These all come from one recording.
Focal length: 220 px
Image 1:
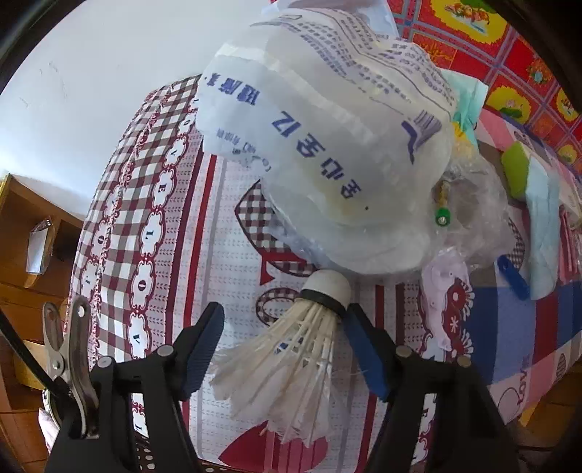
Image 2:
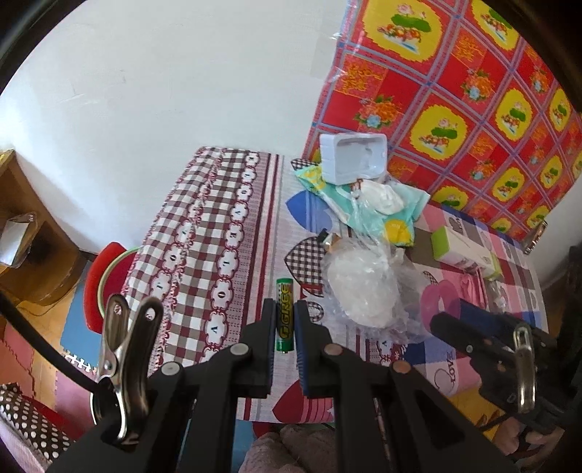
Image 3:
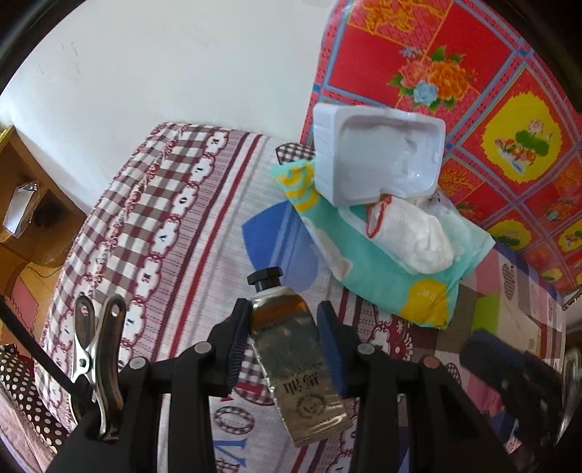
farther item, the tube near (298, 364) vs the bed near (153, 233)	bed
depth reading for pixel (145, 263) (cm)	16
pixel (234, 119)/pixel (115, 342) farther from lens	pixel (234, 119)
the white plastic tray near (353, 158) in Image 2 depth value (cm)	32
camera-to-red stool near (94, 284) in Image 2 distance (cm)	45
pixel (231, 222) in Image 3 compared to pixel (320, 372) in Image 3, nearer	pixel (320, 372) in Image 3
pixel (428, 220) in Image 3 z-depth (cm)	15
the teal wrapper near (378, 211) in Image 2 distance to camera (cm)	31
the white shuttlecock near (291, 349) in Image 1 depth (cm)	9
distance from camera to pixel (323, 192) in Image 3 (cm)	16
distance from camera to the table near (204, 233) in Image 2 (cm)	27
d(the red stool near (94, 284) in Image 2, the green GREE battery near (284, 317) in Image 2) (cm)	62
